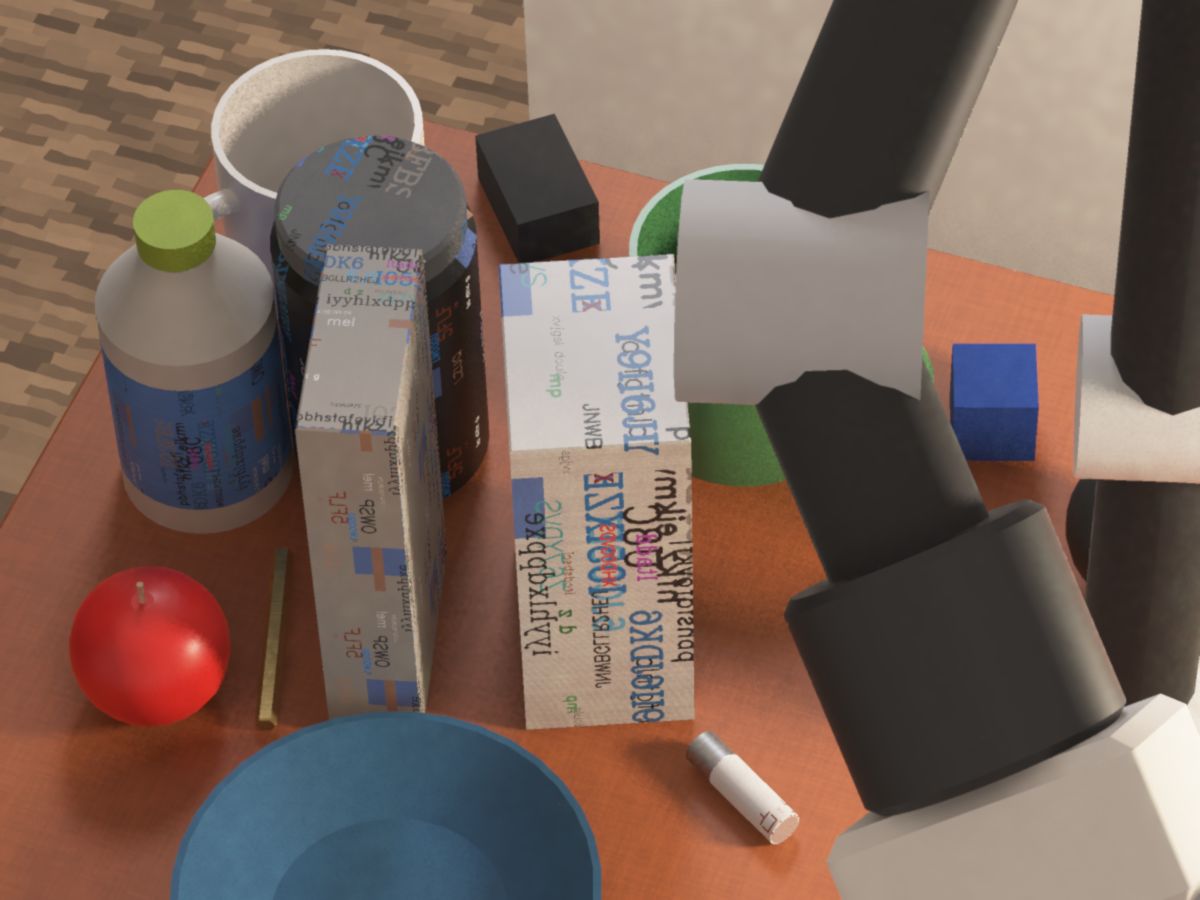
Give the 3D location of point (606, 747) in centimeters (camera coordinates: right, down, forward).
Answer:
(0.2, 11.3, 172.3)

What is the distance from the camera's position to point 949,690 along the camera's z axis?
1.123m

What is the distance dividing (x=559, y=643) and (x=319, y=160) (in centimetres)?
20.6

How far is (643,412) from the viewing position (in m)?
1.611

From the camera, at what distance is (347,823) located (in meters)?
1.698

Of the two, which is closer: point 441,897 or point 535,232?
point 441,897

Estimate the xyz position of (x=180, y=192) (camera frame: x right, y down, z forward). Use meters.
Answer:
(-0.158, -0.097, 1.711)

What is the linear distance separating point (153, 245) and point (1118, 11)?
671mm

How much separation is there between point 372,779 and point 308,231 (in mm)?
206

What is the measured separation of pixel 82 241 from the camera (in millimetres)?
2904

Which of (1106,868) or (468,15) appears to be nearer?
(1106,868)

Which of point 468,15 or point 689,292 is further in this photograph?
point 468,15

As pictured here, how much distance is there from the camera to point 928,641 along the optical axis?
1.123 metres

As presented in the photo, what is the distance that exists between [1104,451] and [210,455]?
383mm

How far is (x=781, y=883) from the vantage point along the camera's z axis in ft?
5.518

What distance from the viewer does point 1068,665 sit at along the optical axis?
1.132m

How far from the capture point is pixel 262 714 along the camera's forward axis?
1727 millimetres
